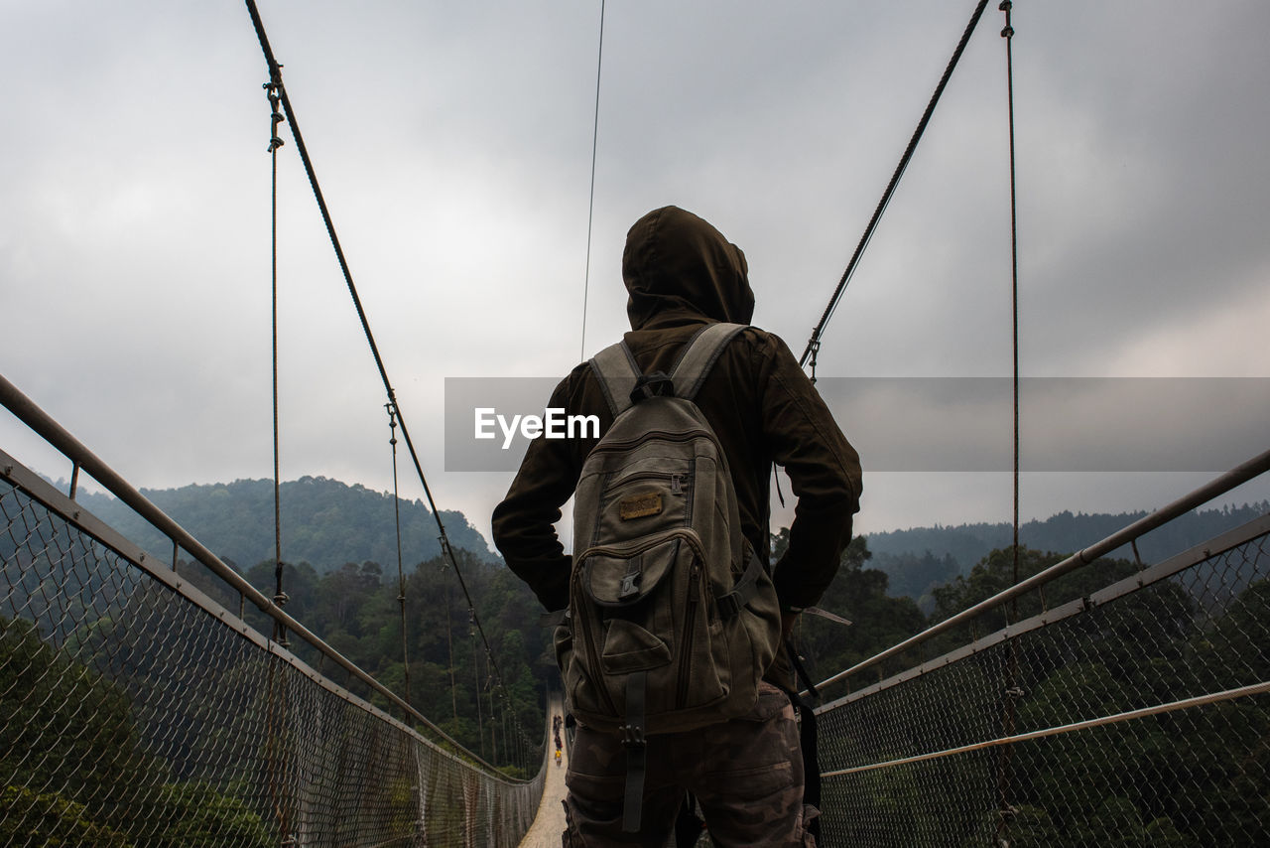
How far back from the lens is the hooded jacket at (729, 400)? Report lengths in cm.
167.5 centimeters

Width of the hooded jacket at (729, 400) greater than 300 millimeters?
yes

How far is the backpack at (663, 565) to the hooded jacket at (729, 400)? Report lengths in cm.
29.4 centimeters

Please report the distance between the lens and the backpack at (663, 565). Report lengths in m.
1.503 meters

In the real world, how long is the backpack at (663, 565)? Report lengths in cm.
66.2 centimeters

